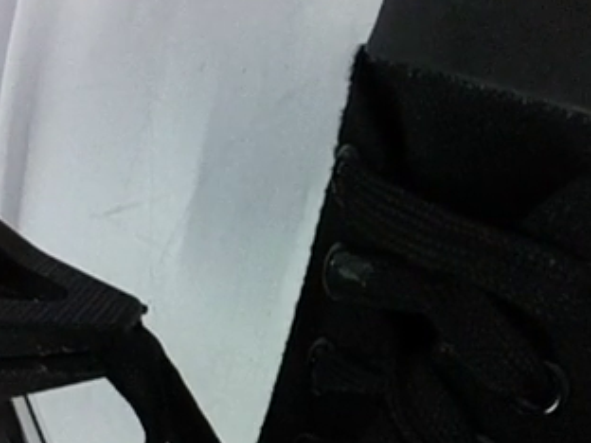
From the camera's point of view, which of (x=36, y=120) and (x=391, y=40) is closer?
(x=391, y=40)

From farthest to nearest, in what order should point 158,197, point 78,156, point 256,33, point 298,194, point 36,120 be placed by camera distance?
point 36,120 → point 78,156 → point 158,197 → point 256,33 → point 298,194

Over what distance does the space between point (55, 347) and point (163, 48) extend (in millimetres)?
180

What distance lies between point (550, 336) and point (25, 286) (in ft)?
0.374

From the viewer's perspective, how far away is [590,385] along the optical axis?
7.6 cm

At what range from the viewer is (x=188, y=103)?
249 millimetres

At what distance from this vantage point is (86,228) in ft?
1.125

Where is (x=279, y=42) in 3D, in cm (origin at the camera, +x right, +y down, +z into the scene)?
(-0.6, -5.7, 20.2)

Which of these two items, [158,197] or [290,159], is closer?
[290,159]

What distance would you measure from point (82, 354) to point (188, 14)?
0.561 ft

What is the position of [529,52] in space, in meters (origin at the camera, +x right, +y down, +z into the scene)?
(0.029, -0.022, 0.076)

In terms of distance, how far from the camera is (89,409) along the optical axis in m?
0.344

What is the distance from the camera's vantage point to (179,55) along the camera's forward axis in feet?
0.849

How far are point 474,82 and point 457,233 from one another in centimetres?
2.0

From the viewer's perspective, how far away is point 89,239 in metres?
0.340

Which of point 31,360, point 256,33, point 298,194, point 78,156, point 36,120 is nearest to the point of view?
point 31,360

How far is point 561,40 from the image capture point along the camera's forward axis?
7.4cm

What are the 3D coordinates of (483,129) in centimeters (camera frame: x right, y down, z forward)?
(2.4, -1.2, 8.2)

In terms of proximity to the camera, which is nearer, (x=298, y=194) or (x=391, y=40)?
(x=391, y=40)

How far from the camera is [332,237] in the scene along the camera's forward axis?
10.9 centimetres

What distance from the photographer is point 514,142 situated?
78 mm

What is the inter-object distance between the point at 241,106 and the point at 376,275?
13.3 cm

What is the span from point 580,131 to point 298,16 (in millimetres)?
137
